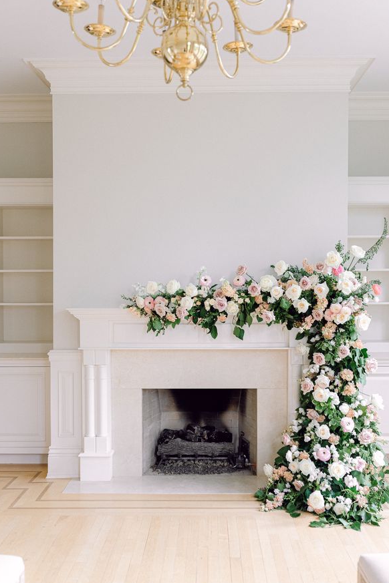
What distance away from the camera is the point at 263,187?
14.5 ft

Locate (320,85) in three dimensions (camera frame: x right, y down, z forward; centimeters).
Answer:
(94, -154, 437)

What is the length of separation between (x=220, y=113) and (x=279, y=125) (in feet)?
1.47

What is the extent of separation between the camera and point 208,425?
199 inches

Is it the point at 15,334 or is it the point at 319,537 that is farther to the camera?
the point at 15,334

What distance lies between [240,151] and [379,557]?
3.05m

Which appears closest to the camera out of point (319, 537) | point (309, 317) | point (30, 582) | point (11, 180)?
point (30, 582)

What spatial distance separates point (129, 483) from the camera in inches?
171

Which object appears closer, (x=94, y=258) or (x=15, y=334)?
(x=94, y=258)

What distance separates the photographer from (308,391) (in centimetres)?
407

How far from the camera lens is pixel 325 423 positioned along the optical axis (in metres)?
4.01

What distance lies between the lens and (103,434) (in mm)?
4389

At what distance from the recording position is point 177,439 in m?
4.89

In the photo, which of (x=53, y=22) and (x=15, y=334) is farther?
(x=15, y=334)

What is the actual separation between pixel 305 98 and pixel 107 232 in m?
1.79

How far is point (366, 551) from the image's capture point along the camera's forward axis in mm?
3231

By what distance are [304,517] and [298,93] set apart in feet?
9.79

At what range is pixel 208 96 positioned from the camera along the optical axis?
14.4 feet

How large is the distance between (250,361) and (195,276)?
77 cm

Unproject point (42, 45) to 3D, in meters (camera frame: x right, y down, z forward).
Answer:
(-1.03, -1.66, 3.96)

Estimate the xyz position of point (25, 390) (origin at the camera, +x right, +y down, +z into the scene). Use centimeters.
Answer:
(-135, 79, 473)

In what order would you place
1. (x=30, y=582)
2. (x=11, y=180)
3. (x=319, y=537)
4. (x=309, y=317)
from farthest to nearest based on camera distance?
(x=11, y=180) → (x=309, y=317) → (x=319, y=537) → (x=30, y=582)

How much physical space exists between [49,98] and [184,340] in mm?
2402
